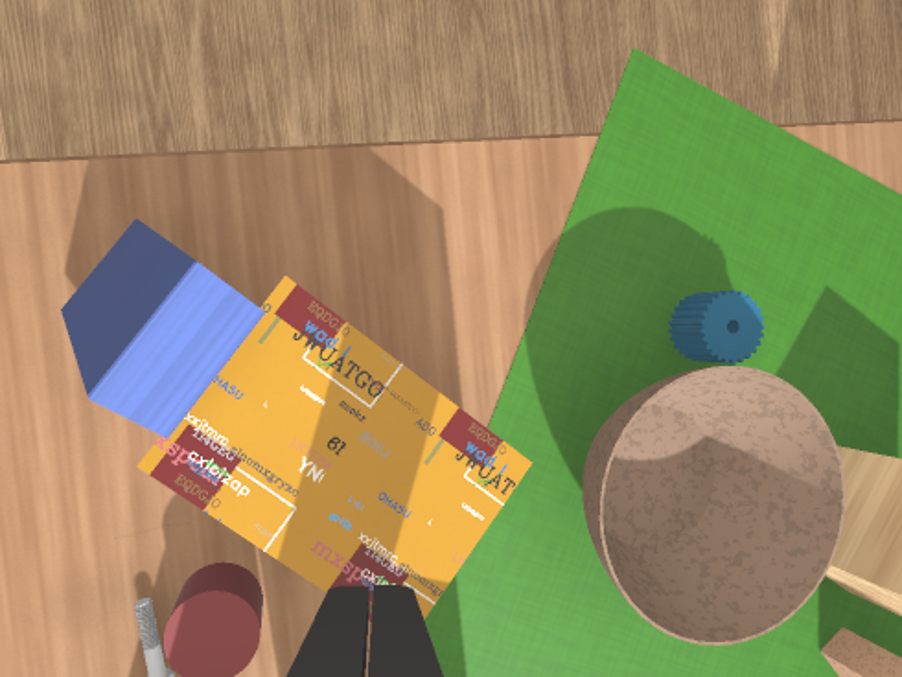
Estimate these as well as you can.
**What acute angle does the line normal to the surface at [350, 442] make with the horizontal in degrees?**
90

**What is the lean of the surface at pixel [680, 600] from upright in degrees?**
22

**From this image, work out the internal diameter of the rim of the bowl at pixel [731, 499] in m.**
0.096

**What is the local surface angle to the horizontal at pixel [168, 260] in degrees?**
62

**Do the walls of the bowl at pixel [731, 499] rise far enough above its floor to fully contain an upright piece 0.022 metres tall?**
Yes

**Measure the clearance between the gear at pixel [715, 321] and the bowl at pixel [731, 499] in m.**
0.012

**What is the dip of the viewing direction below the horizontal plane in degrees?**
74

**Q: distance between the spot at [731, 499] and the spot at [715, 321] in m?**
0.077

